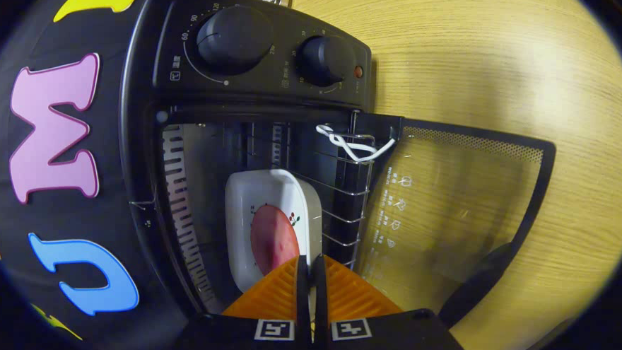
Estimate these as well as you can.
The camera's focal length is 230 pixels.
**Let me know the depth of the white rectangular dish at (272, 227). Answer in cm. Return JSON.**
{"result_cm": 19.8}

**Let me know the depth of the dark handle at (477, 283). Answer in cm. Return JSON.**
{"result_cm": 15.4}

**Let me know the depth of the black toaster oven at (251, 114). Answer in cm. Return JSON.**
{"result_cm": 11.8}

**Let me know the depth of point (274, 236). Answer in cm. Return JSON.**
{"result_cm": 19.5}

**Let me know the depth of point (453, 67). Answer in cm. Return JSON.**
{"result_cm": 14.5}

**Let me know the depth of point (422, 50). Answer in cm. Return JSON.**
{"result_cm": 15.9}

